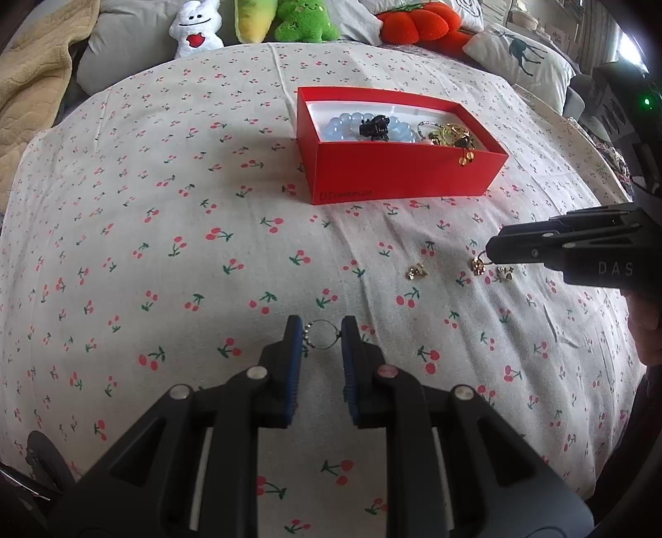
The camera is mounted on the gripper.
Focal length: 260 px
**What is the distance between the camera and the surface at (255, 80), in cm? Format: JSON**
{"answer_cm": 28.8}

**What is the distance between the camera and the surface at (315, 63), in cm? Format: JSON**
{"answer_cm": 31.3}

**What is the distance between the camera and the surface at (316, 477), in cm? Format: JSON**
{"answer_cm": 8.8}

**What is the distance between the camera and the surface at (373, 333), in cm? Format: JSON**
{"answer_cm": 13.5}

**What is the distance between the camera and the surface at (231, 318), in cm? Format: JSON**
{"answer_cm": 13.0}

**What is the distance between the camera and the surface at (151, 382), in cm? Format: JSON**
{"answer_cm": 10.6}

